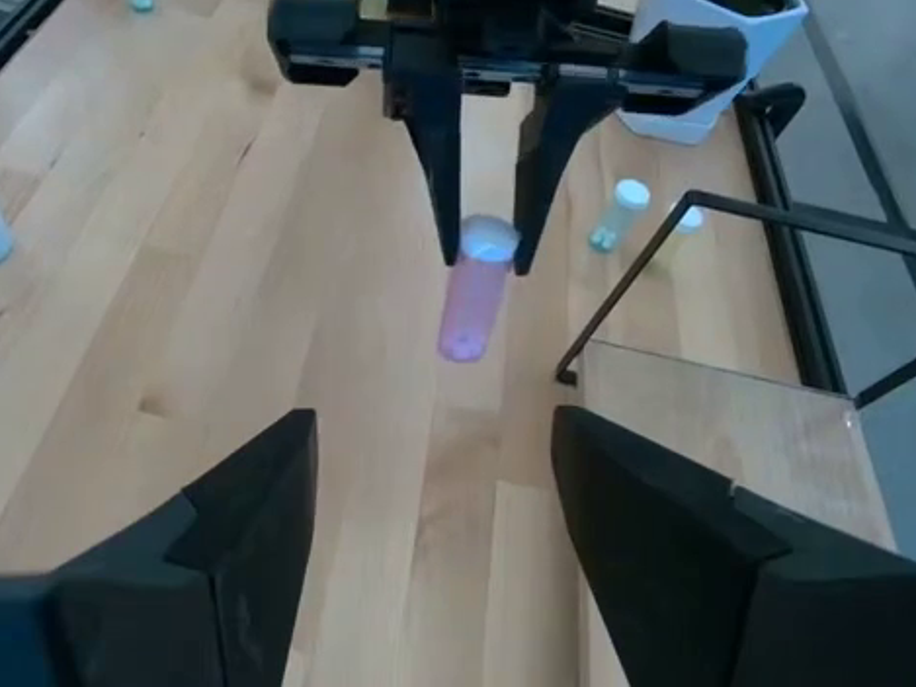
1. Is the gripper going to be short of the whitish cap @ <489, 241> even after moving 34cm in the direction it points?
nope
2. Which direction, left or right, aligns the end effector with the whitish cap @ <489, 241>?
right
